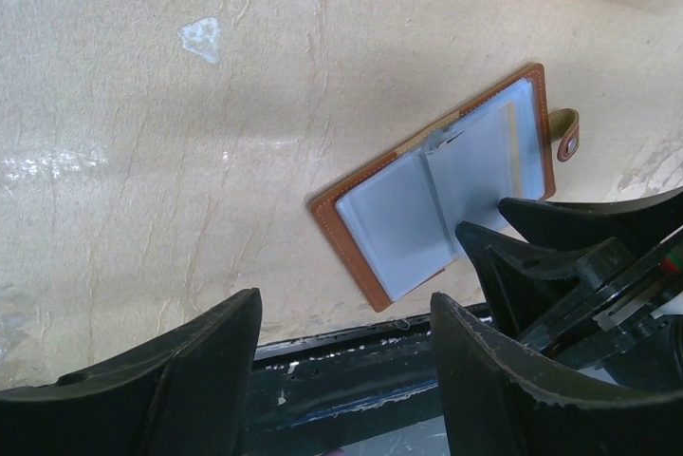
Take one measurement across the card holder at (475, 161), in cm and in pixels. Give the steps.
True span ≈ 17.7 cm
Opposite edges: (340, 259), (566, 109)
Apparent span = sqrt((566 - 340)^2 + (259 - 109)^2) = 271 px
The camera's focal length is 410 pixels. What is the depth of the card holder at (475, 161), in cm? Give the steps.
Distance from the camera = focal length * true span / apparent span = 410 * 17.7 / 271 = 26.8 cm
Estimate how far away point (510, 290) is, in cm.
22.5
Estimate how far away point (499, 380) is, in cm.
7.4
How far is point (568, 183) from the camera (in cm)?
30.6
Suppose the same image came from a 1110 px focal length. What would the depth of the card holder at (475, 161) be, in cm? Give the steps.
Distance from the camera = focal length * true span / apparent span = 1110 * 17.7 / 271 = 72.5 cm
